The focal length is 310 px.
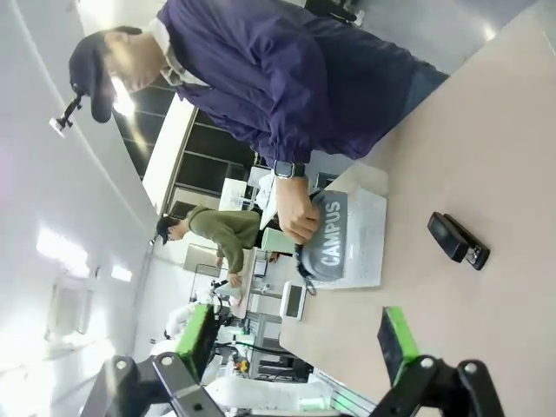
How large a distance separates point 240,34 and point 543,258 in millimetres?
639

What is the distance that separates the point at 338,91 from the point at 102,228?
331.6 centimetres

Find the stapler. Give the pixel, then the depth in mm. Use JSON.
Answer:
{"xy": [457, 240], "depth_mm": 353}

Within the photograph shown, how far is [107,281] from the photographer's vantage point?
349.5 cm

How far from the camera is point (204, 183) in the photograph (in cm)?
571.2

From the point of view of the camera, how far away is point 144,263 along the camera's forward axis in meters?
5.047

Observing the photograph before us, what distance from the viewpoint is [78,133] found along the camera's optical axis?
227.0cm

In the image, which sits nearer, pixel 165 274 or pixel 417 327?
pixel 417 327

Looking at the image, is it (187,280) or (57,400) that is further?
(187,280)

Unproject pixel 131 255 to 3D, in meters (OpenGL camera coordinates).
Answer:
(-2.207, -0.605, -4.359)

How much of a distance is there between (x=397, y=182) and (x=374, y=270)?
0.636ft

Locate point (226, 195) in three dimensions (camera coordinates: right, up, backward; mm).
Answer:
(-851, 336, -5093)

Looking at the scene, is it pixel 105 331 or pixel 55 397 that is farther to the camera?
pixel 105 331

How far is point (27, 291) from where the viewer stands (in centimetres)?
182.5

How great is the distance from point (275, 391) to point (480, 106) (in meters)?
1.013

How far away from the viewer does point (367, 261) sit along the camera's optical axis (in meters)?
0.619

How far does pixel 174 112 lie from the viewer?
17.746ft

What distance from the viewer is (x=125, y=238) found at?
396.5cm
